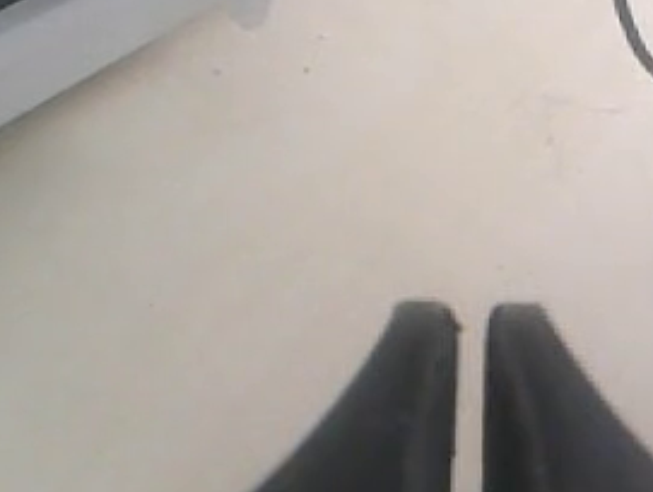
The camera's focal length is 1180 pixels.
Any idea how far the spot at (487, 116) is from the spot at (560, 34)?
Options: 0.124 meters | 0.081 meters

0.081 meters

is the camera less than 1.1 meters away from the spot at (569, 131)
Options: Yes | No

Yes

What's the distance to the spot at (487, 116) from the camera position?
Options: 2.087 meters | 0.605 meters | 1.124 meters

0.605 meters

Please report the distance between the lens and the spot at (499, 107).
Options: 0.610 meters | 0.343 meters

0.610 meters

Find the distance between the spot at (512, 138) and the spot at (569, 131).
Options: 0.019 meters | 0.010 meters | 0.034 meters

0.034 meters

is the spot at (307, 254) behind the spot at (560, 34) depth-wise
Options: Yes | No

No

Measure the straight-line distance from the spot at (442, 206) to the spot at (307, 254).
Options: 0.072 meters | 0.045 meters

0.072 meters

